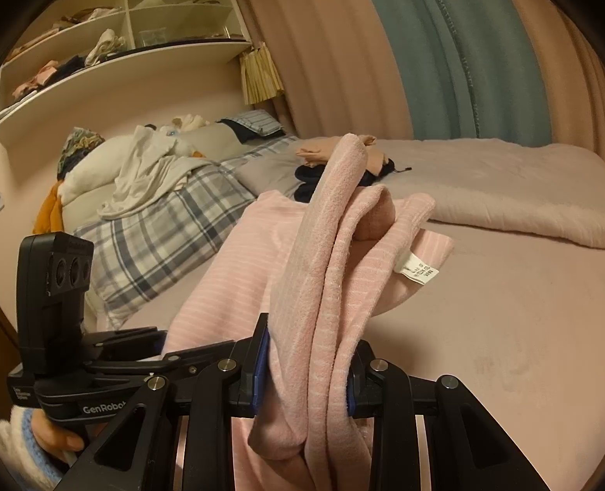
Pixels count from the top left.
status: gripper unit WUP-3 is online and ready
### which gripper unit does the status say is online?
WUP-3

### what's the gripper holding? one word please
fabric

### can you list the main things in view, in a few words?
bed, bedding, clothes, shelves, curtain, gripper

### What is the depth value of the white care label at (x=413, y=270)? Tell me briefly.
114 mm.

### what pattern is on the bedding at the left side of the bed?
it has a plaid pattern with dark lines on a pale background.

